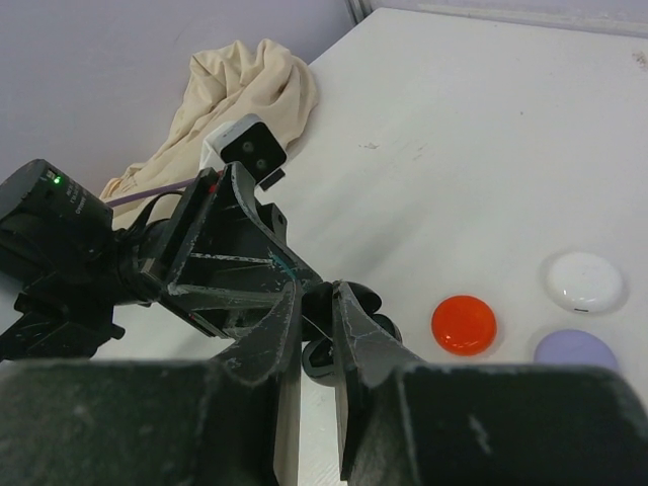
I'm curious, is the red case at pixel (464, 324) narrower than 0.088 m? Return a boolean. true
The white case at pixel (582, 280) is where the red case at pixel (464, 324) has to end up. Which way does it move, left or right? right
